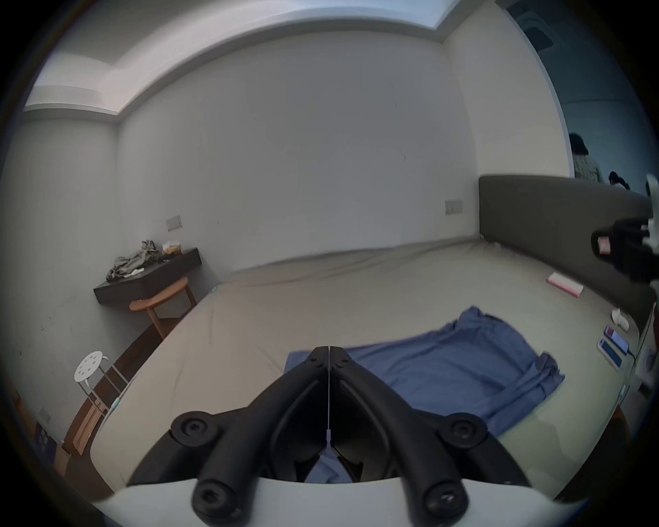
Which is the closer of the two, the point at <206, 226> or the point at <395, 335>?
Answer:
the point at <395, 335>
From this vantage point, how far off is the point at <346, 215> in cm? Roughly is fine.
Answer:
approx. 128 cm
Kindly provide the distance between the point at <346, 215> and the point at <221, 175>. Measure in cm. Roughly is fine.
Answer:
approx. 93 cm
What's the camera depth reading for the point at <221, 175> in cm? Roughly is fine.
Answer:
approx. 115 cm
